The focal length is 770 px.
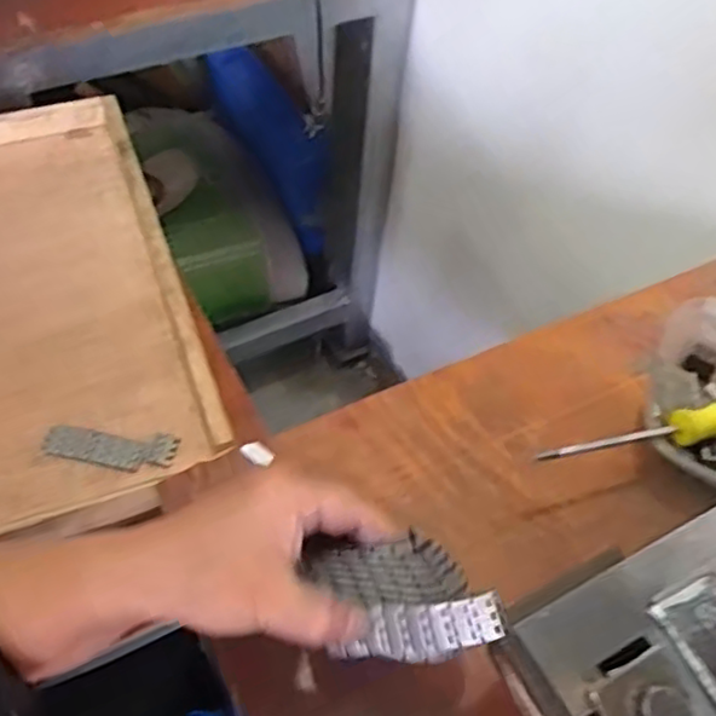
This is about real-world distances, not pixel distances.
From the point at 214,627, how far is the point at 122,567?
0.153ft

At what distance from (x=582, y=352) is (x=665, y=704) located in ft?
0.92

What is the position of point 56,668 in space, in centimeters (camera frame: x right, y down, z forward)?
(-13.3, 13.6, 33.7)

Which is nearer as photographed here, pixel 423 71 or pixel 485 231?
pixel 423 71

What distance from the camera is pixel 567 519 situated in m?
0.45

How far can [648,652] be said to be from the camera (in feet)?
1.00

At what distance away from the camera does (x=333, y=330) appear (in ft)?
4.46

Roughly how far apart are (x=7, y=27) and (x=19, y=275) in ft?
1.02

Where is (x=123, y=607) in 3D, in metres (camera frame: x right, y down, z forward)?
(-0.098, 0.104, 0.320)

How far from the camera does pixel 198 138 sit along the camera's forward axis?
1.35 meters

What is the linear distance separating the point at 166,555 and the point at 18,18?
2.062 feet

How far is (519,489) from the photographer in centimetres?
45.8

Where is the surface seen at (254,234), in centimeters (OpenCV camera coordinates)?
(-16.7, -20.0, 124.0)

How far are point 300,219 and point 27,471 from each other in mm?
898

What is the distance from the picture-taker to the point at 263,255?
1.25m

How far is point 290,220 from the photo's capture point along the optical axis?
1.34m

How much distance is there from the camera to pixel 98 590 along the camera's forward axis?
0.32 meters

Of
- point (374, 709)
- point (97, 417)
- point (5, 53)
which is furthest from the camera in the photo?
point (5, 53)

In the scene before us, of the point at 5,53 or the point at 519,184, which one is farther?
the point at 519,184

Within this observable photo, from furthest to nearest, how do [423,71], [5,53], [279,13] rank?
[423,71] → [279,13] → [5,53]

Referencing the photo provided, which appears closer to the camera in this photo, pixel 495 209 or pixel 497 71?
pixel 497 71

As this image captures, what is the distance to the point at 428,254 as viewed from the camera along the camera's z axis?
116.3 centimetres

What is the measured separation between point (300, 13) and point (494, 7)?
21.3 cm
